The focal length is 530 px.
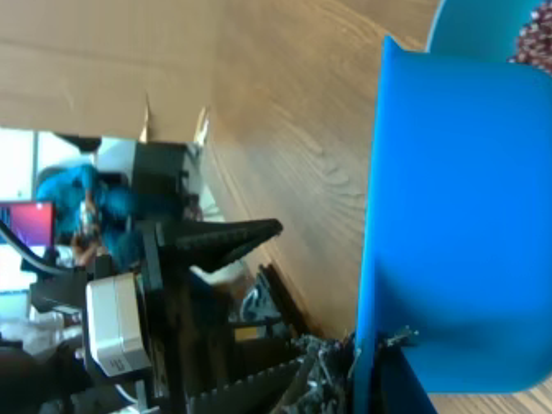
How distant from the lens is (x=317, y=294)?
2.092 ft

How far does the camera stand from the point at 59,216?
365.4 cm

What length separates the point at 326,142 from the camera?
0.618m

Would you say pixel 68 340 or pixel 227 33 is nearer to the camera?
pixel 68 340

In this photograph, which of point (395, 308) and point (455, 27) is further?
point (455, 27)

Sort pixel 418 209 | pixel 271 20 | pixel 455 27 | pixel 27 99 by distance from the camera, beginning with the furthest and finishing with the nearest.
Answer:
pixel 27 99 > pixel 271 20 > pixel 455 27 > pixel 418 209

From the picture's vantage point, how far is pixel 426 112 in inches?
4.12

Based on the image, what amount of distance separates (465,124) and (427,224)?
2.3 centimetres

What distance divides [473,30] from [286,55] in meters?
0.458

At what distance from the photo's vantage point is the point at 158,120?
1.041 metres

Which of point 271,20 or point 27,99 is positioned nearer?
point 271,20

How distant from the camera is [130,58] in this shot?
3.167ft

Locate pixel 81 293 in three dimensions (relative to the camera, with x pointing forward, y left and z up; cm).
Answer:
(29.9, 9.8, -4.4)

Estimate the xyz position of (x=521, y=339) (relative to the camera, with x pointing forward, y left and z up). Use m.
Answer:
(0.104, -0.050, -0.027)

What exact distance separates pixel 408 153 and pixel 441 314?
3.2 cm

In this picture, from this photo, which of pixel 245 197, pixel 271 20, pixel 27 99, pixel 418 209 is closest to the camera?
pixel 418 209

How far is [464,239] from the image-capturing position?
0.099 meters

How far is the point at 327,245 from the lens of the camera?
0.615m

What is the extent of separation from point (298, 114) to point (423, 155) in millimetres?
594

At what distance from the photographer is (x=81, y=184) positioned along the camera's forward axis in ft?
12.419

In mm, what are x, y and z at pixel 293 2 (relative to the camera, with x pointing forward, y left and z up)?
(702, -23, 274)

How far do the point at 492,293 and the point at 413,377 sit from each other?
0.034m

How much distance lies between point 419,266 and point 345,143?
1.586ft
